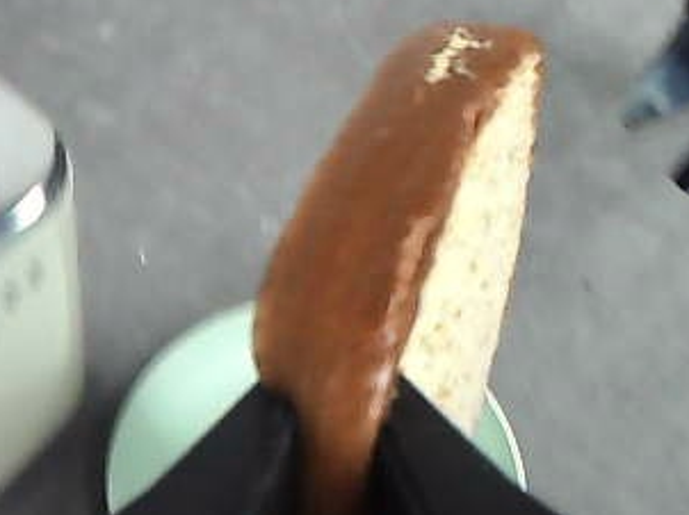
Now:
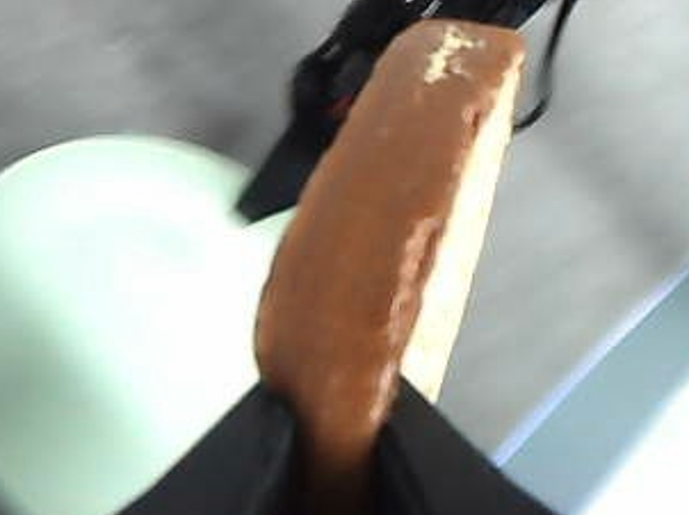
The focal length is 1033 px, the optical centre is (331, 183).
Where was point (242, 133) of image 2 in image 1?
hidden
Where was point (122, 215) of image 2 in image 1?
hidden
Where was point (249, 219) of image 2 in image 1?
hidden
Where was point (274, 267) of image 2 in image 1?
moved
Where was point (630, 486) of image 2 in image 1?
out of view
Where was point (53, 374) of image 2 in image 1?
out of view
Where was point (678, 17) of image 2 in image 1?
out of view
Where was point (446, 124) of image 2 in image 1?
moved
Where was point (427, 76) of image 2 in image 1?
moved
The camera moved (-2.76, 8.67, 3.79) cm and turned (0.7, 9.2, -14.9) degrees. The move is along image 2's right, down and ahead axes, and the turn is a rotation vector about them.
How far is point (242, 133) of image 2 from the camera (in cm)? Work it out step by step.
In image 1: hidden, so can't triangulate
Depth ≈ 56.5 cm
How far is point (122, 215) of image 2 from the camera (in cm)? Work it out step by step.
In image 1: hidden, so can't triangulate
Depth ≈ 48.8 cm
